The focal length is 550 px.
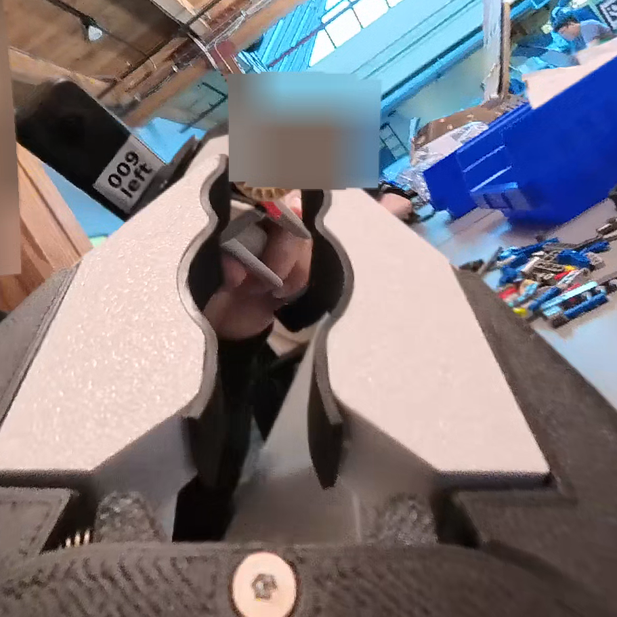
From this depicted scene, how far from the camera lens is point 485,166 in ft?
2.265

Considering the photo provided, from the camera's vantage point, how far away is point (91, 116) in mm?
275

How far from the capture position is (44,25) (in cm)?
381.3

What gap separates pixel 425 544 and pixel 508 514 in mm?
10

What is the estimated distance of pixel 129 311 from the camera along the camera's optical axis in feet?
0.277

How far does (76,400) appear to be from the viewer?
7.2cm

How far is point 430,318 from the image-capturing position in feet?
0.286

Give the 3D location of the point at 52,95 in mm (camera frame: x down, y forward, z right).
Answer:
(-112, 258, -133)

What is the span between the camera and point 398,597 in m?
0.056

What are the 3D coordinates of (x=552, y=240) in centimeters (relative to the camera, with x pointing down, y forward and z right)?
(-6.1, 46.0, 19.7)

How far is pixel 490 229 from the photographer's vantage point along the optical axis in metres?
0.712

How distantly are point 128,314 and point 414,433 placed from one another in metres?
0.044

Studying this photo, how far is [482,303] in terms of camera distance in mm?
91

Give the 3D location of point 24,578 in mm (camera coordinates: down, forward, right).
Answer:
(24, 54, -26)
